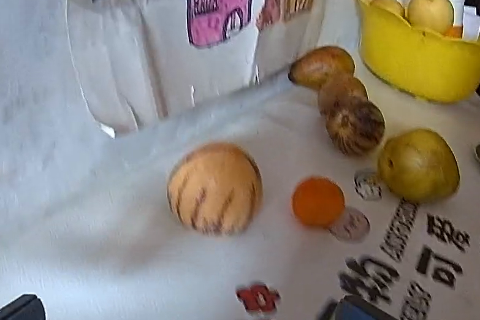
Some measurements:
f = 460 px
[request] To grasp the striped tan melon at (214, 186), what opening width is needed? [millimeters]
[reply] 51 mm
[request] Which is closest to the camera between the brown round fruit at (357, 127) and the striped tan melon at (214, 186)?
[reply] the striped tan melon
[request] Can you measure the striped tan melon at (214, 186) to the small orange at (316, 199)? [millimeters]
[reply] 72 mm
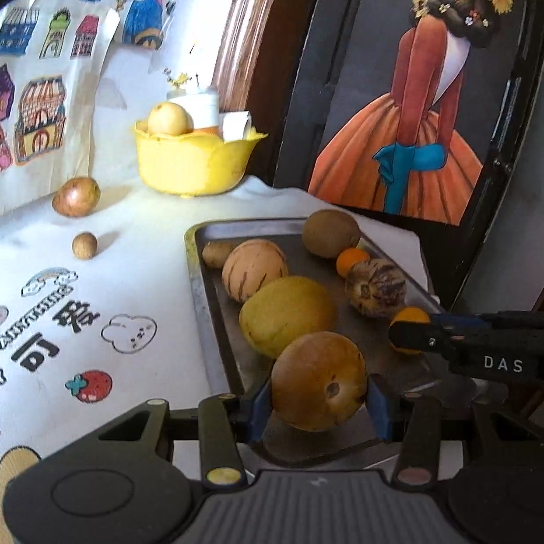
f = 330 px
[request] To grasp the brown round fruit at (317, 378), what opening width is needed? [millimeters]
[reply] 41 mm
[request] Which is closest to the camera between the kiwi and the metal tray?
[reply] the metal tray
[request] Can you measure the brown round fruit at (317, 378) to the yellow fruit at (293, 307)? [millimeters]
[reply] 63 mm
